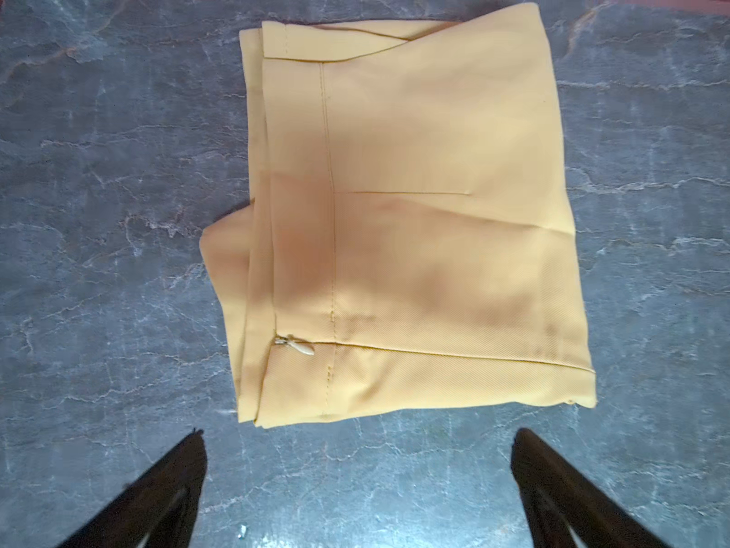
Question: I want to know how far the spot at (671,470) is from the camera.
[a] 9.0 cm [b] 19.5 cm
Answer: b

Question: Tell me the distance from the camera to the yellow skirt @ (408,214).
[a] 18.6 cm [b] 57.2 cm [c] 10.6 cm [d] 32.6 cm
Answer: a

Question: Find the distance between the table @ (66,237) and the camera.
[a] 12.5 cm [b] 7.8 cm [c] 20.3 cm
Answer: c

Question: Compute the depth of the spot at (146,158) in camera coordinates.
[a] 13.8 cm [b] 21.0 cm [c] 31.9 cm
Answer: b

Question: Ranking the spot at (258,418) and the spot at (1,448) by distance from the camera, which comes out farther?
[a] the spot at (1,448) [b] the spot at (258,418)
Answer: a

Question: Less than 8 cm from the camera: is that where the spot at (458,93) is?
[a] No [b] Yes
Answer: a

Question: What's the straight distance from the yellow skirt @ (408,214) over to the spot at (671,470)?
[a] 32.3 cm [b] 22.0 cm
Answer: b

